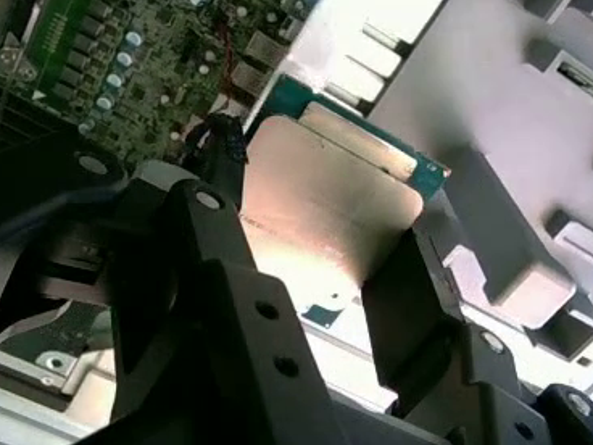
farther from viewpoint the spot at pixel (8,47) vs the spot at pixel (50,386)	the spot at pixel (8,47)
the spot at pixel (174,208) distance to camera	11.0 cm
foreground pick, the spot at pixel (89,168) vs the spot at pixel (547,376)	the spot at pixel (89,168)
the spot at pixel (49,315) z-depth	10.6 cm
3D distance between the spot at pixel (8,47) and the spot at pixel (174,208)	28.7 cm
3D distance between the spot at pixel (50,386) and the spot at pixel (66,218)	19.8 cm
